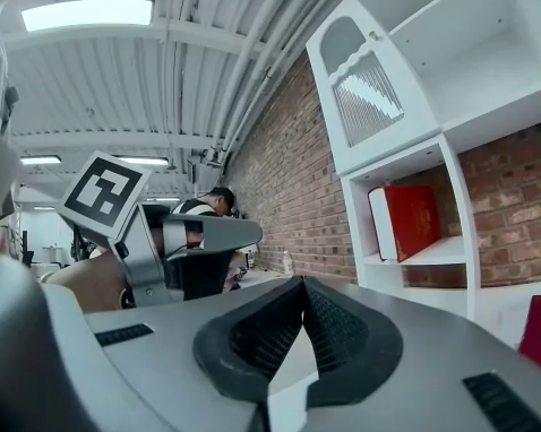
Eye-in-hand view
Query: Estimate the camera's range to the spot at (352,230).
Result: Close to 17.6 inches.
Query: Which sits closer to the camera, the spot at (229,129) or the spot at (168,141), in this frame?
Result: The spot at (229,129) is closer.
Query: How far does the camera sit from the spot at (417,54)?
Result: Depth: 10.1 inches.
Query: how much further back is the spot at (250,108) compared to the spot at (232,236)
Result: Something like 60.9 inches.
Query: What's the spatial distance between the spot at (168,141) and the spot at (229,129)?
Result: approx 53.1 inches
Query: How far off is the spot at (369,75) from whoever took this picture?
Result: Depth: 12.4 inches.
